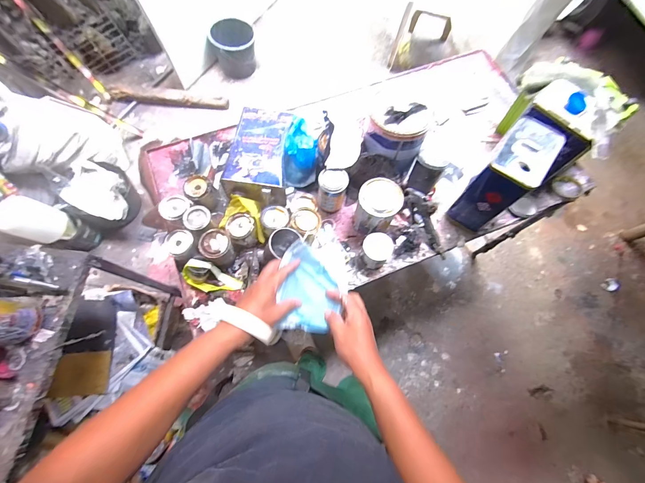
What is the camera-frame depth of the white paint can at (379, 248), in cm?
76.5
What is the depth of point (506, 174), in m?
0.684
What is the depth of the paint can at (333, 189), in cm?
78.6
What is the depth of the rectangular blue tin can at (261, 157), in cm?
80.8
